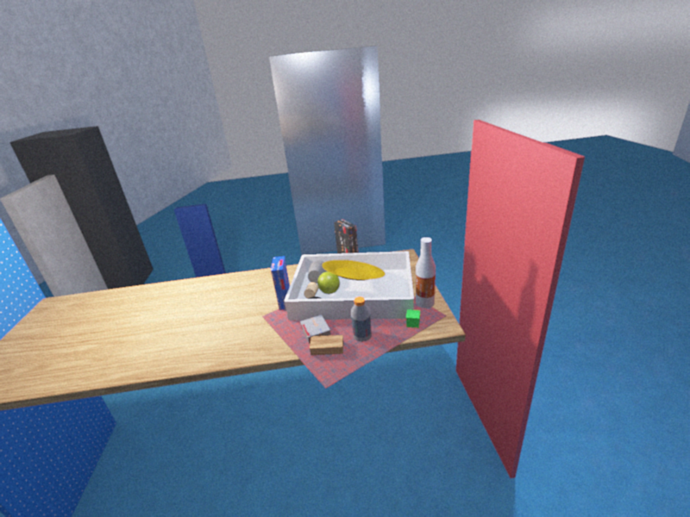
<question>From the camera, how far is the box at (280,280)? Measure in meters. Just the number.</question>
<answer>1.22</answer>
<question>Compare the depth of point (274,283) and point (340,230); which is closer to the camera?</question>
<answer>point (274,283)</answer>
<question>Tell me the distance from the camera to the block at (413,319). Measure in meters. Just the number.</question>
<answer>1.13</answer>
<question>Find out if point (540,318) is farther than 0.48m from the camera</question>
<answer>yes</answer>
<question>Please verify whether the lens is less than 0.8m from point (312,294).</question>
<answer>no</answer>
